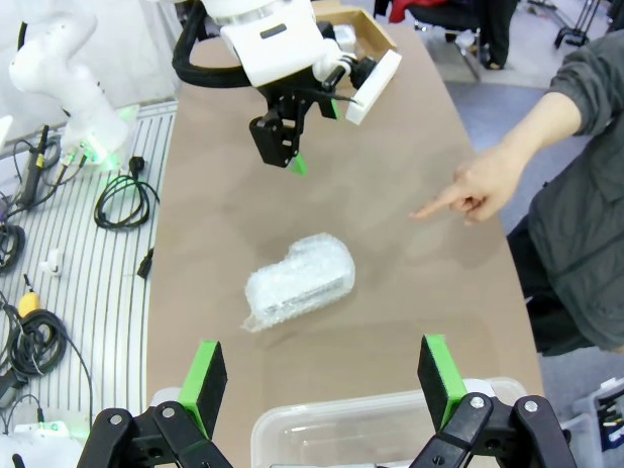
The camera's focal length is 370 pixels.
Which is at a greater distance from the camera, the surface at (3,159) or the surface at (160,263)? The surface at (3,159)
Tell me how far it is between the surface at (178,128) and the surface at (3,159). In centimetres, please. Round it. Roughly 83cm
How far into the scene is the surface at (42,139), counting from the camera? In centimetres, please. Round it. Roughly 83cm
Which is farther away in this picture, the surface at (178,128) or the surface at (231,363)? The surface at (178,128)
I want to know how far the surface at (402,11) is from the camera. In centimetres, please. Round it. Roughly 191cm
